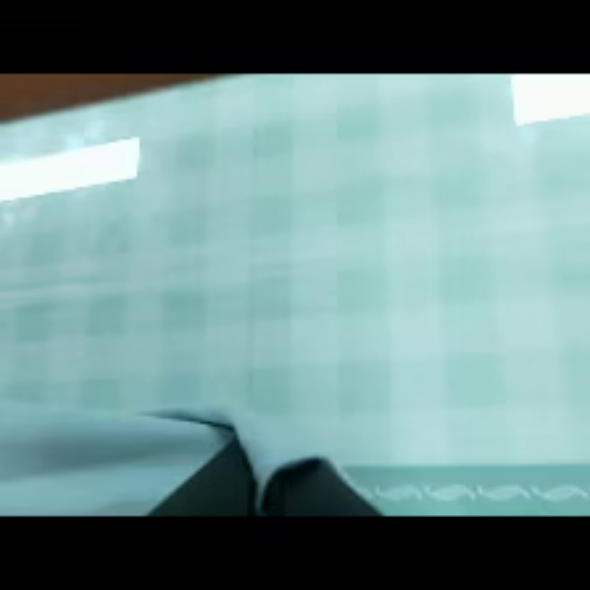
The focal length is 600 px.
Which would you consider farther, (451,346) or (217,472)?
(451,346)

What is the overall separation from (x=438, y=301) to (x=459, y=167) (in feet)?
0.374

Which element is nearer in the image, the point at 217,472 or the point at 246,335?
the point at 217,472

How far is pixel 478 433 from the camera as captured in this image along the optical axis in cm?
43.4

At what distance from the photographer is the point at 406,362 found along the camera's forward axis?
1.530 ft

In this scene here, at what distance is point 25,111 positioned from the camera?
0.661 m

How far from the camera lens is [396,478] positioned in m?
0.443

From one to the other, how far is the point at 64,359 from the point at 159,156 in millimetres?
218

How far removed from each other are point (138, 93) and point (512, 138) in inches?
14.36

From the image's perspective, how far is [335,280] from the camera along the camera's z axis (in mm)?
505

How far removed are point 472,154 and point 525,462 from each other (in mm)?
246

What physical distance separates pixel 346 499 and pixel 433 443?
326 mm

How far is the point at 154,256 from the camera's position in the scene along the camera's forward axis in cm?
56.1

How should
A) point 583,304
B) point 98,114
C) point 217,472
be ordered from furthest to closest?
point 98,114 → point 583,304 → point 217,472

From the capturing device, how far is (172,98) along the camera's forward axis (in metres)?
0.606

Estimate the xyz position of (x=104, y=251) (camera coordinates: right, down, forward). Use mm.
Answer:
(-146, -73, 577)

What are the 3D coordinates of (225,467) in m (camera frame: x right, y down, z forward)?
(-0.008, 0.037, 0.159)

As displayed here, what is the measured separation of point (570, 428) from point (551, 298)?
94 mm

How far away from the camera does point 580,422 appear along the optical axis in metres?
0.416

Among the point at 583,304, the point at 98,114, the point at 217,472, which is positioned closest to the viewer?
the point at 217,472

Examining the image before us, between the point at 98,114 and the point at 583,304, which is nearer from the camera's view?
the point at 583,304

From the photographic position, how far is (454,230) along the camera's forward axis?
48.0 centimetres

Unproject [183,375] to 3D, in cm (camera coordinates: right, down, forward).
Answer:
(-6.3, 4.1, 52.4)
